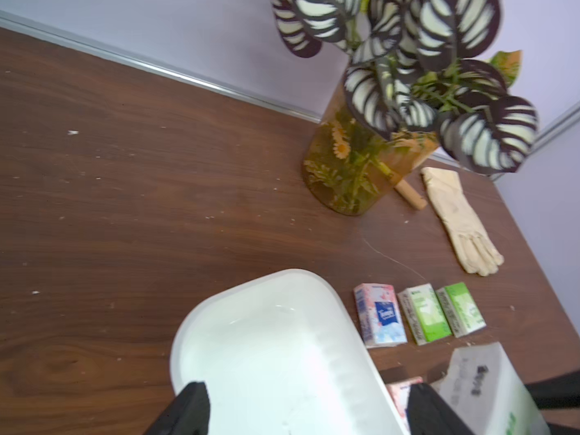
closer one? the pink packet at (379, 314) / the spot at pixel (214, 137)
The pink packet at (379, 314).

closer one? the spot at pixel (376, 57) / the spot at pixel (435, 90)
The spot at pixel (376, 57).

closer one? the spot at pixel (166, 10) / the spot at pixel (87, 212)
The spot at pixel (87, 212).

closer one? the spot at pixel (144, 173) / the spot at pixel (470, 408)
The spot at pixel (470, 408).

